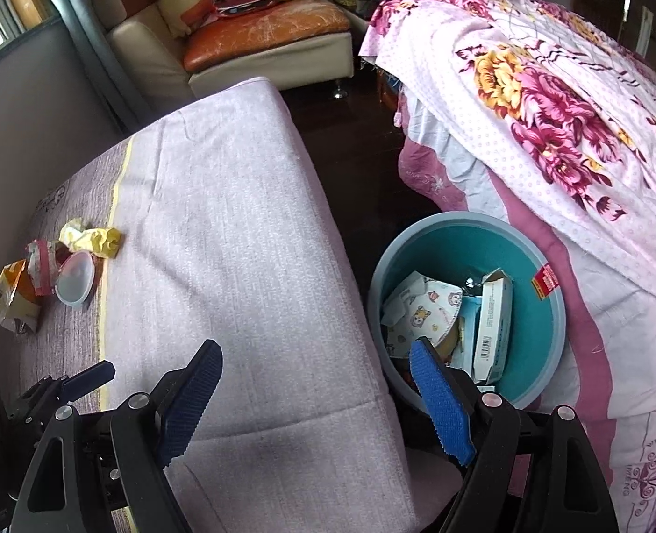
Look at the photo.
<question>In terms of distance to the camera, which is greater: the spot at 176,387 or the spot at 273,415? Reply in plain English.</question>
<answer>Comparing how far the spot at 176,387 and the spot at 273,415 are from the camera, the farther is the spot at 273,415.</answer>
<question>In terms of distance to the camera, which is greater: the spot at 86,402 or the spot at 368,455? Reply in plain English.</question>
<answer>Comparing how far the spot at 86,402 and the spot at 368,455 are from the camera, the farther is the spot at 86,402.</answer>
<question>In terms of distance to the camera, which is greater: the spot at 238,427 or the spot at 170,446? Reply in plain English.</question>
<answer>Comparing how far the spot at 238,427 and the spot at 170,446 are from the camera, the farther is the spot at 238,427.</answer>
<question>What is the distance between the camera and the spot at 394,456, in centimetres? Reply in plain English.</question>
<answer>Along the camera's viewing axis, the spot at 394,456 is 17.0 cm out.</answer>
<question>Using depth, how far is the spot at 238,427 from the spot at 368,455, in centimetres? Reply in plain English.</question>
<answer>The vector from the spot at 238,427 to the spot at 368,455 has a length of 9.9 cm.</answer>
